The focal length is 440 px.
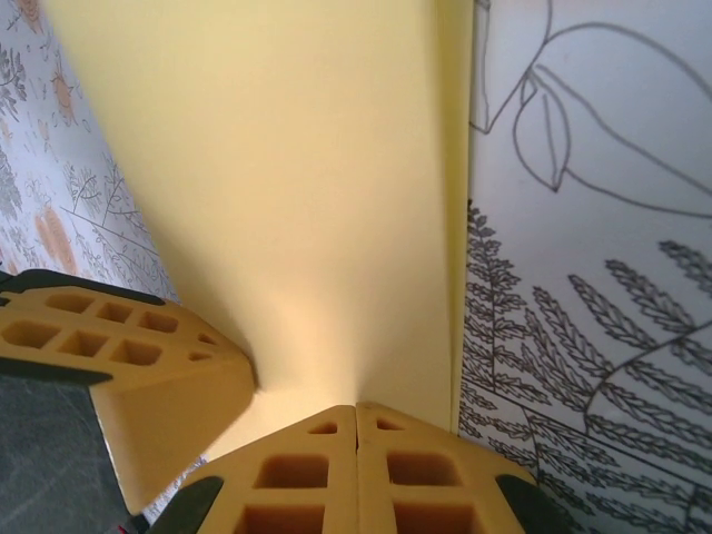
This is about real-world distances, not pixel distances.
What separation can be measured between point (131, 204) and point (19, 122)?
0.135m

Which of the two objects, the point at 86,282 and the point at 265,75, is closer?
the point at 265,75

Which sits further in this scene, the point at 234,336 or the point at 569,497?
the point at 234,336

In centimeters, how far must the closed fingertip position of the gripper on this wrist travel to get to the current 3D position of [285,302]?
3.1

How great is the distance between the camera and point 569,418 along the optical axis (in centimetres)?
5.9

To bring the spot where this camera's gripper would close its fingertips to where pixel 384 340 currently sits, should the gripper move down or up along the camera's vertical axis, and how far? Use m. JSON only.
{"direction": "up", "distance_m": 0.021}

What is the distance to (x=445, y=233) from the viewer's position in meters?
0.063

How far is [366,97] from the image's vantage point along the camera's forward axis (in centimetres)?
6.4

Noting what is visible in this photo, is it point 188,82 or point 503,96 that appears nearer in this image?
point 503,96

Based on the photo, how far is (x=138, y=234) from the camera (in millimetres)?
154

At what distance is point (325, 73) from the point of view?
0.225 feet

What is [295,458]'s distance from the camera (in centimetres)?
7.2

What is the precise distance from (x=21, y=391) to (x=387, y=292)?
7.5 cm

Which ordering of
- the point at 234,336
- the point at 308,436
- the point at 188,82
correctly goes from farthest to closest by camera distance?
the point at 234,336 > the point at 188,82 > the point at 308,436

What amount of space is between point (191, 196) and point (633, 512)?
0.362 feet

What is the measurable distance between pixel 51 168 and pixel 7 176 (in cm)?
13.8

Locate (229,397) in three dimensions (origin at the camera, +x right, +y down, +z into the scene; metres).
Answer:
(-0.034, 0.035, 0.116)

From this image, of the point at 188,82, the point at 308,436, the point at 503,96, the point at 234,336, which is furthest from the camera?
the point at 234,336

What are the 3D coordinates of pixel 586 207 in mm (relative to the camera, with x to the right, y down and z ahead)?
(26, -7, 49)

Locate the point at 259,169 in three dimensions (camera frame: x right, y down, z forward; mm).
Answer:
(-20, -20, 89)

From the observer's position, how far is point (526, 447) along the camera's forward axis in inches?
2.59

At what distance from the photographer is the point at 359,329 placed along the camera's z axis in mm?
83

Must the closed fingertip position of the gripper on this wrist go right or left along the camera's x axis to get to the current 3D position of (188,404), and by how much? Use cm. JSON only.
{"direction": "left", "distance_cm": 4.1}

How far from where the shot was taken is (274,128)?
82 millimetres

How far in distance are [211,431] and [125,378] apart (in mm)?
29

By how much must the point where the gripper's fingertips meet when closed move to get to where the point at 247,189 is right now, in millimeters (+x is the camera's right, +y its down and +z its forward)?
(-24, -51, 1)
